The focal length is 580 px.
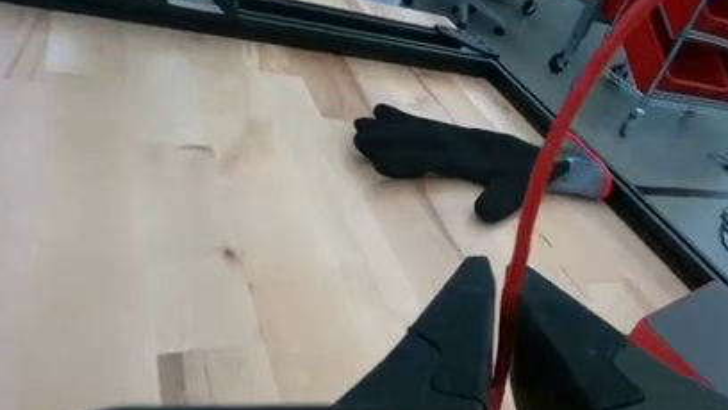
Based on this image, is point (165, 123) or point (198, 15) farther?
point (198, 15)

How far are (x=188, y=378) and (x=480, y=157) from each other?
0.274m

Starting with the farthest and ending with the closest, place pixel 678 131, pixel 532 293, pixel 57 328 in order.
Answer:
pixel 678 131 → pixel 57 328 → pixel 532 293

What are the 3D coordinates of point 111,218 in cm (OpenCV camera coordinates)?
(-12.3, 0.6, 30.5)

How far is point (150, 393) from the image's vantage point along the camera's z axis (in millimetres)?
236

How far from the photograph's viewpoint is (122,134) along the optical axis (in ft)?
1.186

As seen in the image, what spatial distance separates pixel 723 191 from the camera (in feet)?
8.517

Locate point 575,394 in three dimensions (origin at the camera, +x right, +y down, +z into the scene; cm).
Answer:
(2.4, 2.1, 6.3)

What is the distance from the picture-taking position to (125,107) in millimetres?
384

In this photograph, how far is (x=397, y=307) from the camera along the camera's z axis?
0.307 meters

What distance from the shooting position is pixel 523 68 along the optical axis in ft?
10.127

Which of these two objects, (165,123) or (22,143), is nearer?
(22,143)

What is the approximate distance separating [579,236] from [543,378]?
36.9cm

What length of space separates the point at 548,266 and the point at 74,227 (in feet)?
0.896

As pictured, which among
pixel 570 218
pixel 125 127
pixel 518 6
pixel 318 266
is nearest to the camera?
pixel 318 266

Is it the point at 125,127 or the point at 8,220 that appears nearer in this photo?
the point at 8,220

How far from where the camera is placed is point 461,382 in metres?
0.062

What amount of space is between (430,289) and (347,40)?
308 millimetres

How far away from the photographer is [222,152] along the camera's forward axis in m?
0.375

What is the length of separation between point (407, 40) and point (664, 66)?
253.7 cm

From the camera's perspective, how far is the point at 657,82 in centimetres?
270.4

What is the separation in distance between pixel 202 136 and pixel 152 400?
192 mm

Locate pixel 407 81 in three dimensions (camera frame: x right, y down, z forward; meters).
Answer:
(0.044, -0.121, 0.557)
